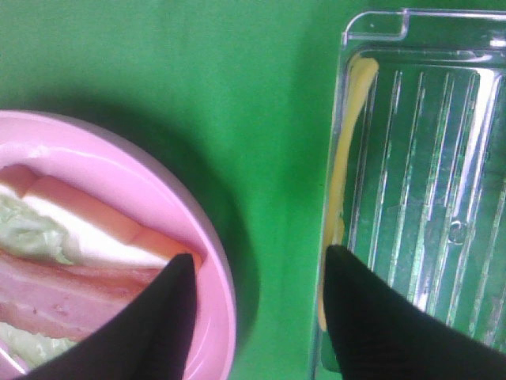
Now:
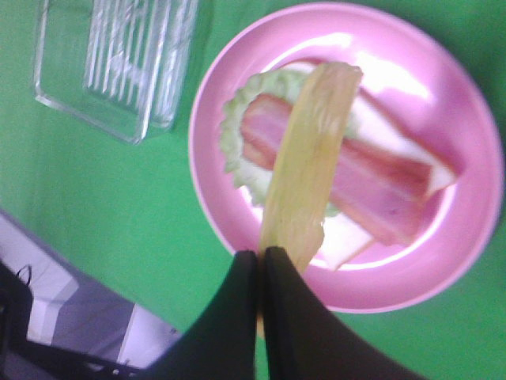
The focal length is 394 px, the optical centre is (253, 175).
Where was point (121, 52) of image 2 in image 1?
out of view
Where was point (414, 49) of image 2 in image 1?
[99, 149]
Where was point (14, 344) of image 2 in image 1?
out of view
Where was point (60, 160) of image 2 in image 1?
out of view
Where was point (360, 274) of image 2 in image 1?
out of view
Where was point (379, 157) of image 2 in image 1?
[108, 276]
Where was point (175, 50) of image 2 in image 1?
out of view
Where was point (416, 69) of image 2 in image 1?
[116, 165]
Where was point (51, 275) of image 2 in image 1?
out of view
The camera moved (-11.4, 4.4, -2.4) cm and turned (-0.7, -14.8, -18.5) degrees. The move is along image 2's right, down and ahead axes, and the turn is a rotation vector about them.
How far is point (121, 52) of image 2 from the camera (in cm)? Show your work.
Same point in image 1: out of view, so can't triangulate
Depth by eye ≈ 37.5 cm
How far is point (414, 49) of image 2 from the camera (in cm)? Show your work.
Same point in image 1: (99, 149)
Lens distortion: small
Without the rotation = (99, 149) rotated by (0.7, 14.8, 18.5) degrees = (222, 117)
Shift in x = 222 - 414 = -192 px
Pixels from centre = 222 - 253 = -31 px
Depth = (focal length · move right - pixels from centre · move ahead) / shift = (394 · (-11.4) - (-31) · (-2.4)) / (-192) = (-4491.6 - 74.4) / (-192) = -4566 / (-192) = 23.8 cm
